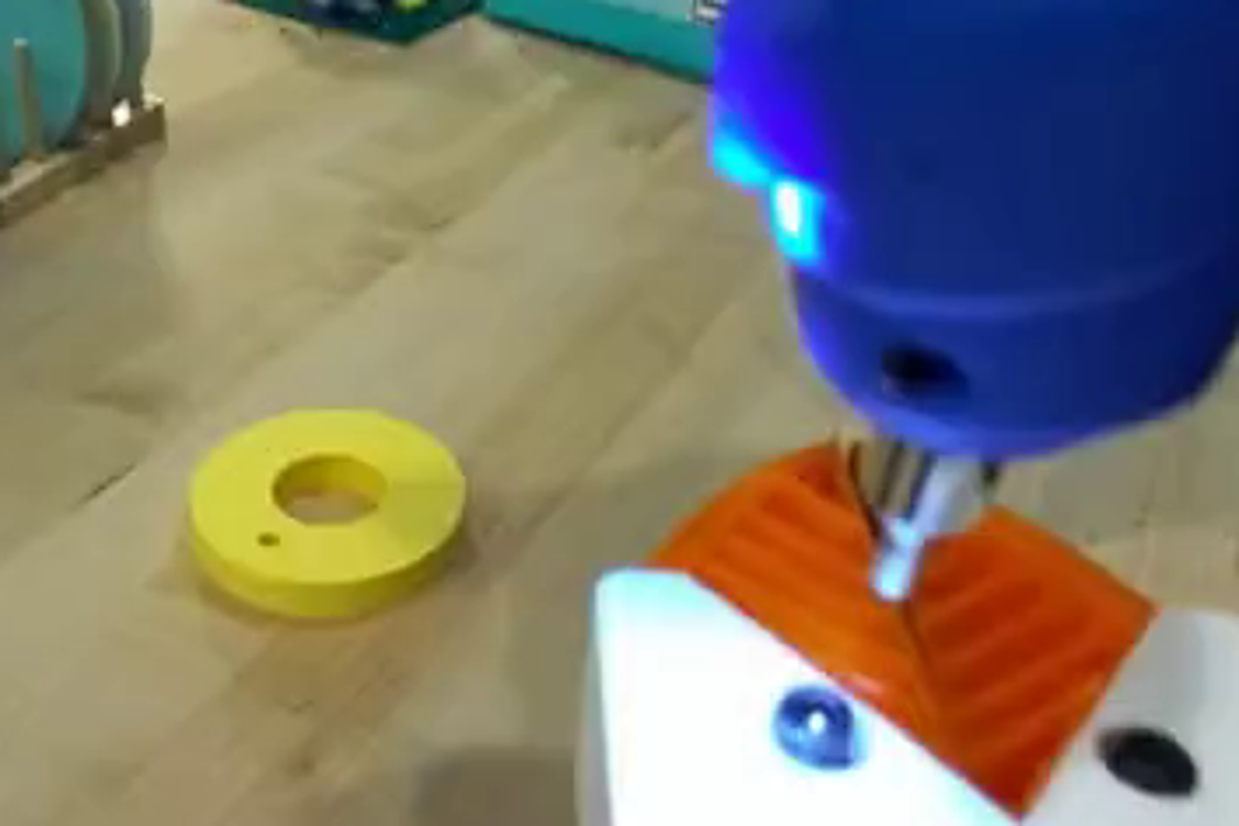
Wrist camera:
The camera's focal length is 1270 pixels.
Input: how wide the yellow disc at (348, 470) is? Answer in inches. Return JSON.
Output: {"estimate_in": 3.3}
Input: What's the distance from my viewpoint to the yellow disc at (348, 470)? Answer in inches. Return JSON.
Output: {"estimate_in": 17.0}
